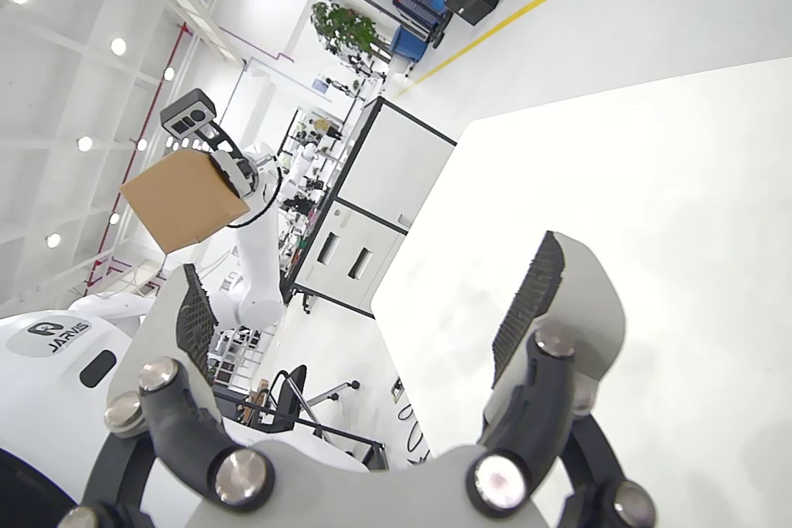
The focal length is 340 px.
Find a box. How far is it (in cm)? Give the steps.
Position in the image: (181, 200)
Edges: (159, 161), (209, 236)
Size in the image = sqrt((209 - 159)**2 + (236 - 161)**2) = 90 px
Actual size ~ 8.5 cm
Depth = focal length * actual size / size in the image = 340 * 8.5 / 90 = 32.1 cm
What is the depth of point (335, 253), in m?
1.261
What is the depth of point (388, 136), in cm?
117.4
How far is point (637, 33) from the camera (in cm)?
146.1
